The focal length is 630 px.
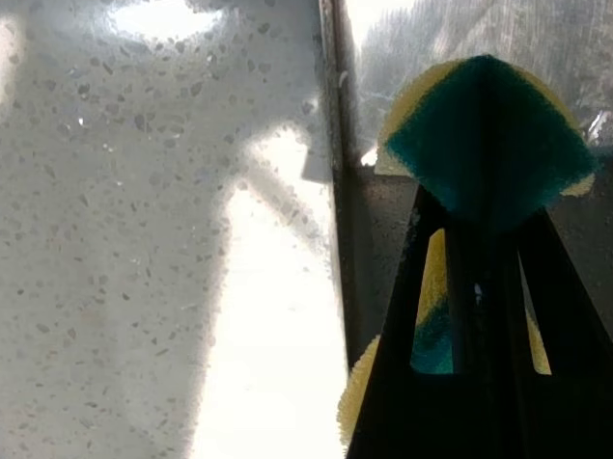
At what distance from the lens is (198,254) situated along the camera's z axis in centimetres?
24.6

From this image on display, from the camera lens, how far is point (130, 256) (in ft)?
0.81

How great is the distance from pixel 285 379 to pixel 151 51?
145mm

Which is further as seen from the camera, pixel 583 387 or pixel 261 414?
pixel 261 414

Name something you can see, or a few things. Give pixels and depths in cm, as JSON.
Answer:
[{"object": "yellow-green sponge", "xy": [487, 142], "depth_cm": 10.3}]

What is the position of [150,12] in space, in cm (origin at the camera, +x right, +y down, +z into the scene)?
(-4.7, -6.7, 20.3)

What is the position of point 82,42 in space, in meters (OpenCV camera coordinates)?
(-0.068, -0.058, 0.208)

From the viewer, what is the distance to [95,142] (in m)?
0.22

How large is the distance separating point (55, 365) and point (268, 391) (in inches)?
3.31

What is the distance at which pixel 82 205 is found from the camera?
23.6cm

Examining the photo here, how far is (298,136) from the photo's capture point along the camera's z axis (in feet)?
0.73

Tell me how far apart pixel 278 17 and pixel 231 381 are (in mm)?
153

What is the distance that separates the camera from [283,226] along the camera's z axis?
0.24m

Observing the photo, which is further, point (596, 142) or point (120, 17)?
point (596, 142)

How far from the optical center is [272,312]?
0.26 m

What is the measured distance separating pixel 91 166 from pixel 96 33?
4.6cm

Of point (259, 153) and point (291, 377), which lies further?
point (291, 377)

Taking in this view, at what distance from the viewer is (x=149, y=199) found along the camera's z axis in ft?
0.77
